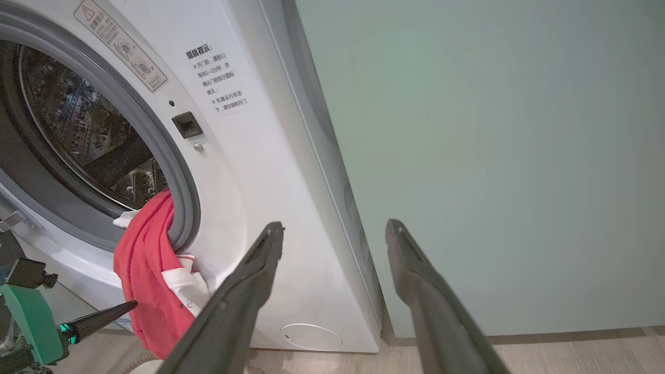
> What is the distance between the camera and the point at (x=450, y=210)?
The point at (x=450, y=210) is at a depth of 244 mm.
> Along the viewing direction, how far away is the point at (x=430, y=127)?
The point at (x=430, y=127) appears at a camera distance of 199 mm.
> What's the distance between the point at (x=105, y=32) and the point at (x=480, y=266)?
A string stretched from the point at (x=105, y=32) to the point at (x=480, y=266) would measure 424 mm.
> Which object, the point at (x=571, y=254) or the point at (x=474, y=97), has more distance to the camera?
Comparing the point at (x=571, y=254) with the point at (x=474, y=97), the object at greater depth is the point at (x=571, y=254).
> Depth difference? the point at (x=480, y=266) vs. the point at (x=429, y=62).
The point at (x=480, y=266) sits deeper in the scene than the point at (x=429, y=62), by 111 mm.
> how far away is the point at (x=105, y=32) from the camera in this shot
The point at (x=105, y=32) is at a depth of 196 mm.
